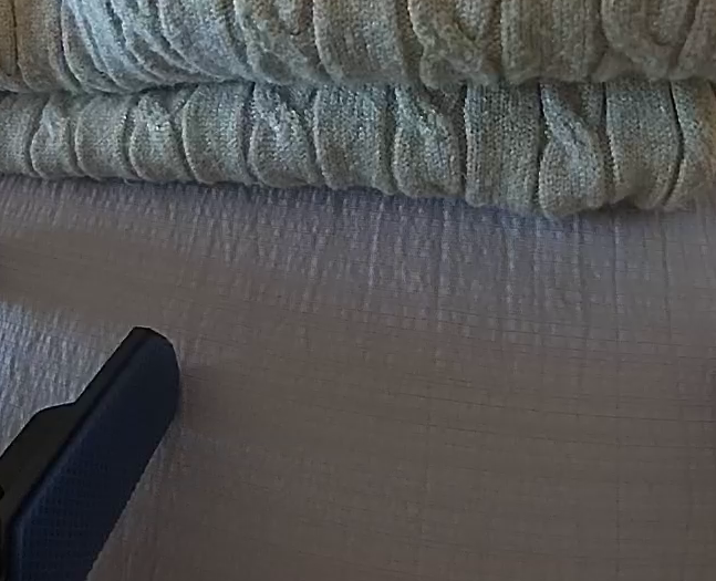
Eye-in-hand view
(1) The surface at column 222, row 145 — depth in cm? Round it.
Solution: 13
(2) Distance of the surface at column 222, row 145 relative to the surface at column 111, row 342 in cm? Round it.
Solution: 4
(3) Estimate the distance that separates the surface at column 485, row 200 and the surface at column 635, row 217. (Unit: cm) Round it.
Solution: 3
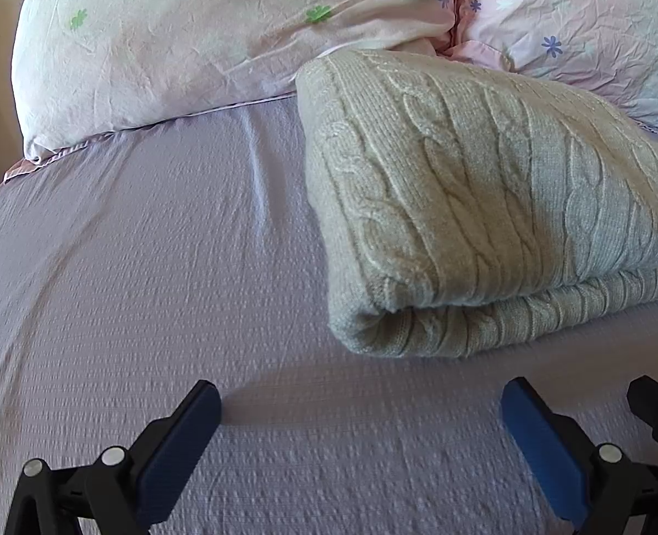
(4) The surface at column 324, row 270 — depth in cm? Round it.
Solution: 14
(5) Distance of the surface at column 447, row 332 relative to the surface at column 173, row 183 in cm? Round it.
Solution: 19
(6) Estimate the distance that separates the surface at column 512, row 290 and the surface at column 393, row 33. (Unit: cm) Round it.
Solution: 26
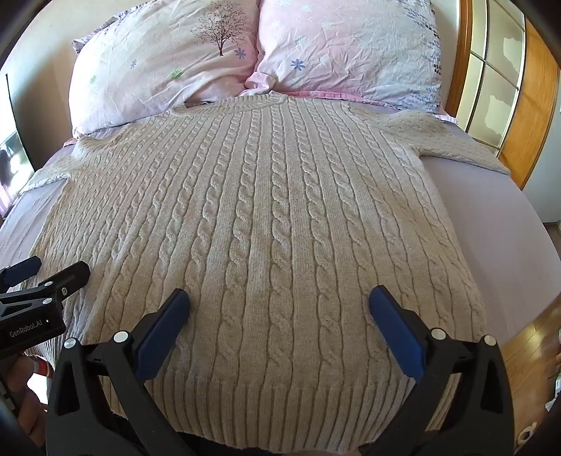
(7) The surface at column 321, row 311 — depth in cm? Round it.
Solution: 10
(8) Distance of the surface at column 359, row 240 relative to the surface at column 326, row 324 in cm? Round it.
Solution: 6
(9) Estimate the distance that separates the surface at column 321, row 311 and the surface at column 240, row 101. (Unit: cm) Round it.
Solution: 36
